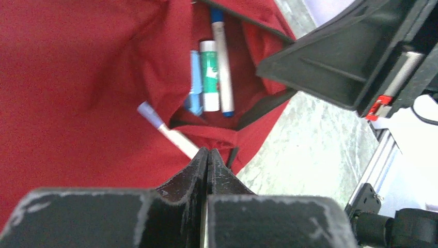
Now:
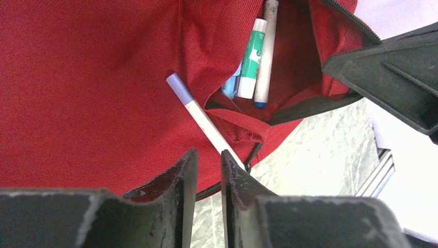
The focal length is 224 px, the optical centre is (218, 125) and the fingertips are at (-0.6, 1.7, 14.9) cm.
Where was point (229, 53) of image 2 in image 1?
[179, 77]
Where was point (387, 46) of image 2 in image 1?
[298, 44]
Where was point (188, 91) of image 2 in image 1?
[158, 115]
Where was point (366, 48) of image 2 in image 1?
[284, 49]
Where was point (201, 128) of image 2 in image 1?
[177, 145]
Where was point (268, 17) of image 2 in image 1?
[216, 37]
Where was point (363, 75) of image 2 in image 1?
[290, 72]
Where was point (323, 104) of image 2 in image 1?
[270, 102]
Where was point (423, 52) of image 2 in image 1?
[327, 43]
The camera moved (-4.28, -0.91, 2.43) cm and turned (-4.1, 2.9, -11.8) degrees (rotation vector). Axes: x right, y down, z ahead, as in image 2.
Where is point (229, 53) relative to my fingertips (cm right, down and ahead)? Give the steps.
Same point in image 1: (179, 77)
Lens distortion: small
Without the rotation = (179, 77) rotated by (4.1, -2.9, 11.8) degrees = (179, 51)
Parallax in x = 179 - 229 = -50 px
Pixels from centre = 179 - 218 = -39 px
Depth = (focal length * move right - pixels from centre * move ahead) / parallax = (224 * (-4.28) - (-39) * 2.43) / (-50) = (-958.72 - (-94.77)) / (-50) = -863.95 / (-50) = 17.3 cm
Right of the camera = (x - centre x) * depth / focal length = (229 - 218) * 17.3 / 224 = 0.8 cm
Down from the camera = (y - centre y) * depth / focal length = (53 - 125) * 17.3 / 224 = -5.6 cm
From the fingertips = (right, down, depth) - fingertips = (0.8, -5.6, 17.3) - (-0.6, 1.7, 14.9) = (1.4, -7.3, 2.4) cm
Between the fingers? no
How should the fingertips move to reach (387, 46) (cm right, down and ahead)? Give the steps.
Same point in image 1: (298, 44)
Lens distortion: small
Without the rotation = (298, 44) rotated by (4.1, -2.9, 11.8) degrees = (304, 44)
Parallax in x = 304 - 387 = -83 px
Pixels from centre = 304 - 218 = 86 px
Depth = (focal length * move right - pixels from centre * move ahead) / parallax = (224 * (-4.28) - 86 * 2.43) / (-83) = (-958.72 - 208.98) / (-83) = -1167.7 / (-83) = 14.1 cm
Right of the camera ≈ 10.8 cm
Down from the camera ≈ -5.1 cm
From the fingertips = (right, down, depth) - fingertips = (10.8, -5.1, 14.1) - (-0.6, 1.7, 14.9) = (11.4, -6.8, -0.8) cm
Between the fingers? no
